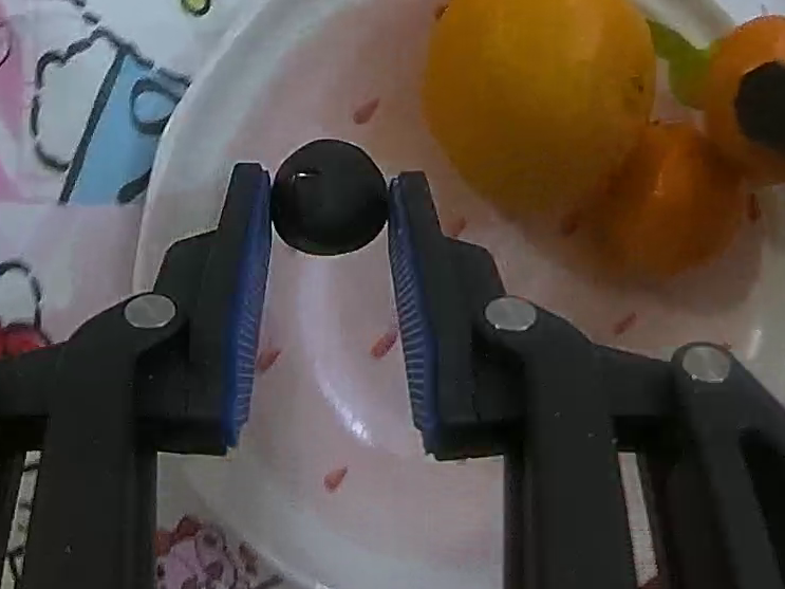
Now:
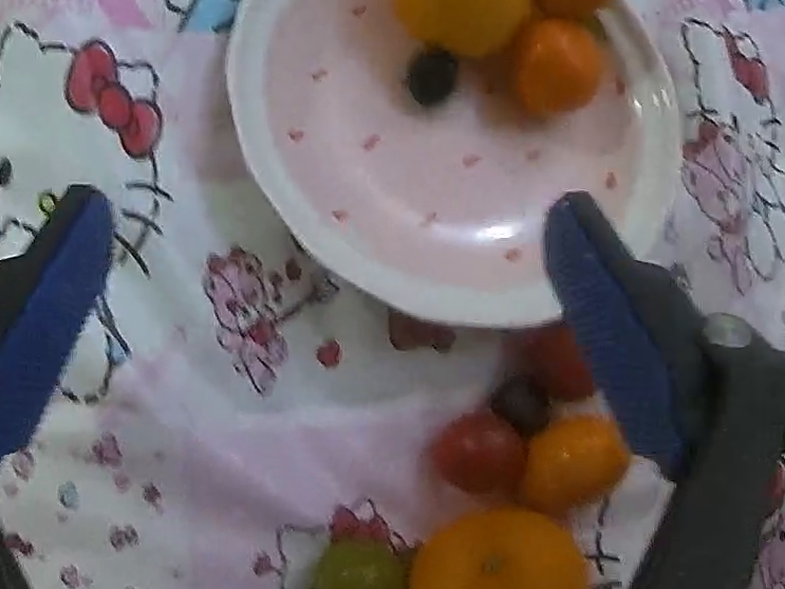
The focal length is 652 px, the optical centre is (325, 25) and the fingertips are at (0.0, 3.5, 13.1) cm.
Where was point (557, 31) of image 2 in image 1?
[692, 161]
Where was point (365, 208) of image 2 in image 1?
[374, 458]
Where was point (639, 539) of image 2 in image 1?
out of view
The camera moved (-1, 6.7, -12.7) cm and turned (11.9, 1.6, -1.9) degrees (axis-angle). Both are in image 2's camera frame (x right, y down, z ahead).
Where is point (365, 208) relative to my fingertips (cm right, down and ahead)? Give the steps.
Match in image 1: (374, 458)
Lens distortion: too large to triangulate
Estimated depth: about 24.4 cm
Right of the camera: about 1.5 cm
Down from the camera: about 7.1 cm
Offset = (right, down, depth) - fingertips = (1.5, 7.1, 24.4) - (0.0, 3.5, 13.1) = (1.5, 3.6, 11.3) cm
Would closing now pinch that exact spot? no
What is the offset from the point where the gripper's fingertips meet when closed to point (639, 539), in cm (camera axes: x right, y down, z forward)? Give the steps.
Match in image 1: out of view, so can't triangulate
Estimated depth: about 17.3 cm
Right of the camera: about 12.3 cm
Down from the camera: about 20.2 cm
Offset = (right, down, depth) - fingertips = (12.3, 20.2, 17.3) - (0.0, 3.5, 13.1) = (12.3, 16.7, 4.2) cm
Would closing now pinch that exact spot? no
